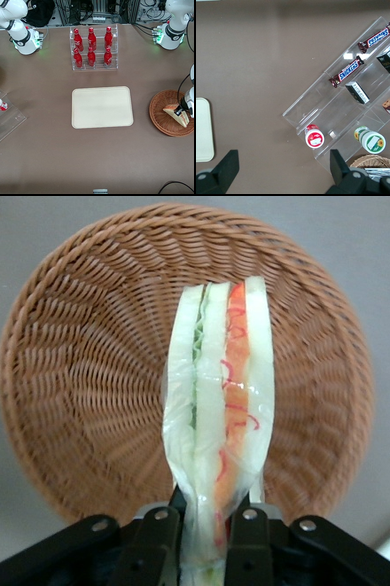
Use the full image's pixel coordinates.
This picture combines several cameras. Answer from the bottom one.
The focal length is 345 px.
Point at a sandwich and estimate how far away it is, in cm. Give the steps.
Position in the image: (221, 417)
Endpoints: (162, 431), (272, 431)
Apparent size = 272 - 162 = 110 px
Physical size: about 4.4 cm
Depth = focal length * physical size / apparent size = 345 * 4.4 / 110 = 13.8 cm
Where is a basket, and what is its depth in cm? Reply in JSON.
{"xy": [72, 383], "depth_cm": 31.0}
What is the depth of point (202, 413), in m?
0.138
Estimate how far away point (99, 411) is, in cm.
31.2
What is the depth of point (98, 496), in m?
0.310
